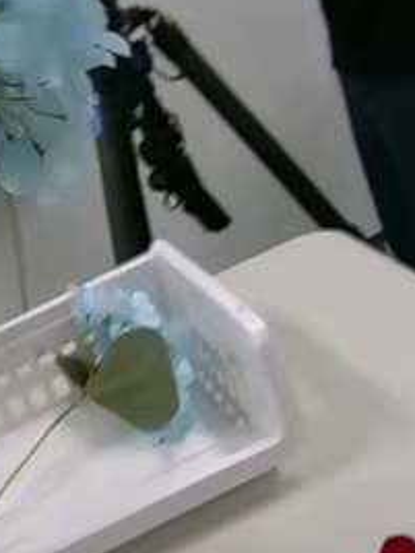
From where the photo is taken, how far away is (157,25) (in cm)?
118.4

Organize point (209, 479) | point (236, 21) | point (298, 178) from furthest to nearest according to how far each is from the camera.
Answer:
1. point (236, 21)
2. point (298, 178)
3. point (209, 479)

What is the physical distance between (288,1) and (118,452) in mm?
1934

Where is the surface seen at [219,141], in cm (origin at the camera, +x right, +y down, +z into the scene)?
(2.8, -38.0, 240.9)

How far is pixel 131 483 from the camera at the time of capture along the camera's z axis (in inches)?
26.11

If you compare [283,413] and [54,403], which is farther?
[54,403]

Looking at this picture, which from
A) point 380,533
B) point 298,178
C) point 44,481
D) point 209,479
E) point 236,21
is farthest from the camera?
point 236,21

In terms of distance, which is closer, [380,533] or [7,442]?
[380,533]

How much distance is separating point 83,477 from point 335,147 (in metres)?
2.043

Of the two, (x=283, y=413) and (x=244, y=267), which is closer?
(x=283, y=413)

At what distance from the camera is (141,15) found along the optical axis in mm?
1174

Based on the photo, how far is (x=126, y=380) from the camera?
694 millimetres

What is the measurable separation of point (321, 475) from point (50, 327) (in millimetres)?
310

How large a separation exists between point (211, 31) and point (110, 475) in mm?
1861

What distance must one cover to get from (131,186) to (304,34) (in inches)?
54.89

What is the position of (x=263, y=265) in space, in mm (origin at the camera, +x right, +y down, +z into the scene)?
(63, -11, 976)

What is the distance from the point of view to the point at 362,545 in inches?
21.36

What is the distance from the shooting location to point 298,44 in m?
2.445

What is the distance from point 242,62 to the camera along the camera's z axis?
7.885ft

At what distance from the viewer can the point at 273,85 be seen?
245.8 cm

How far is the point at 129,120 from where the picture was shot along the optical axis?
1.102m

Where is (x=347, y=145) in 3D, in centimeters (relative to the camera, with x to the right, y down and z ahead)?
(41.6, -38.9, 260.9)

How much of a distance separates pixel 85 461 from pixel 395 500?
276 millimetres
